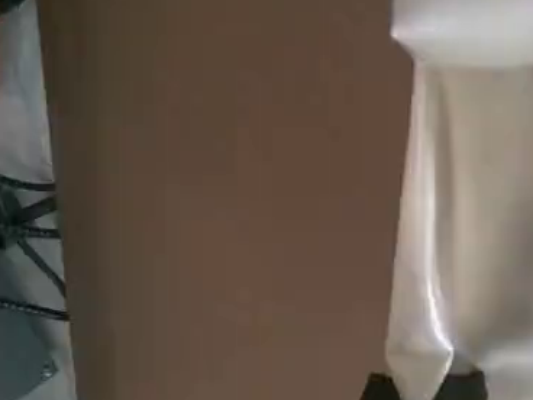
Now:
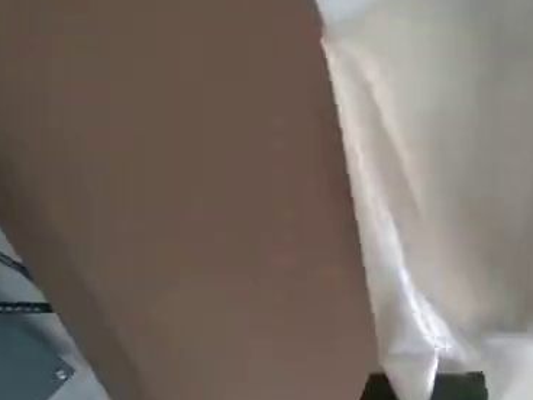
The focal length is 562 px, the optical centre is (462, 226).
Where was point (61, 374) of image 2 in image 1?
[47, 372]
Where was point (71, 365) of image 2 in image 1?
[56, 365]
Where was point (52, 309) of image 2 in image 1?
[68, 318]
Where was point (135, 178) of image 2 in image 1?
[193, 267]
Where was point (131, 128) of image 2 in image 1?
[208, 238]
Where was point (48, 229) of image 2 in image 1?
[101, 269]
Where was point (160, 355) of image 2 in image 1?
[142, 385]
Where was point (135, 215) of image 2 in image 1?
[179, 288]
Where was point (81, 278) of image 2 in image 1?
[107, 310]
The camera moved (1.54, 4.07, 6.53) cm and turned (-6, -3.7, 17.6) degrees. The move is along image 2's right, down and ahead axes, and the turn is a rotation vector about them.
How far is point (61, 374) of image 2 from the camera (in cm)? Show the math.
Same point in image 1: (47, 372)
Lens distortion: small
Corrected for the turn = (47, 372) rotated by (6, 3.7, -17.6) degrees = (161, 411)
Shift in x = 161 - 61 = 100 px
Pixels from centre = 161 - 462 = -301 px
Depth = (focal length * move right - pixels from centre * move ahead) / shift = (562 * 1.54 - (-301) * 6.53) / 100 = (865.48 - (-1965.53)) / 100 = 2831.01 / 100 = 28.3 cm
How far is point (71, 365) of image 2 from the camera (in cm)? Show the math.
Same point in image 1: (56, 365)
Lens distortion: small
Corrected for the turn = (56, 365) rotated by (6, 3.7, -17.6) degrees = (166, 403)
Shift in x = 166 - 71 = 95 px
Pixels from centre = 166 - 462 = -296 px
Depth = (focal length * move right - pixels from centre * move ahead) / shift = (562 * 1.54 - (-296) * 6.53) / 95 = (865.48 - (-1932.88)) / 95 = 2798.36 / 95 = 29.5 cm
